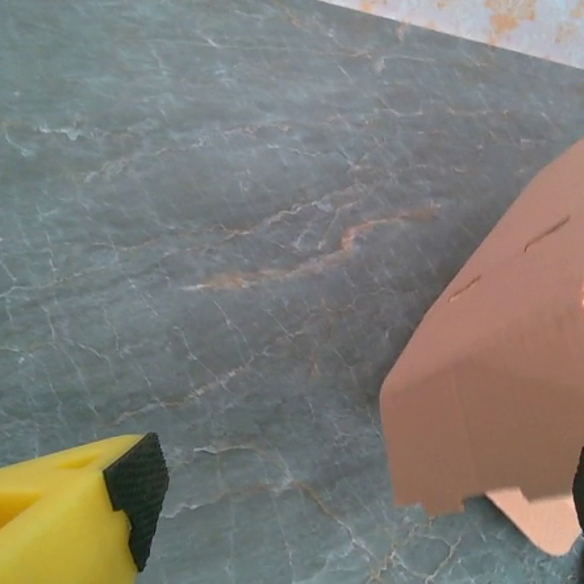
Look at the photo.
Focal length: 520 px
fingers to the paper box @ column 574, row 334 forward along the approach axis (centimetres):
3.7
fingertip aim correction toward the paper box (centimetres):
right: 4.9, up: 0.4
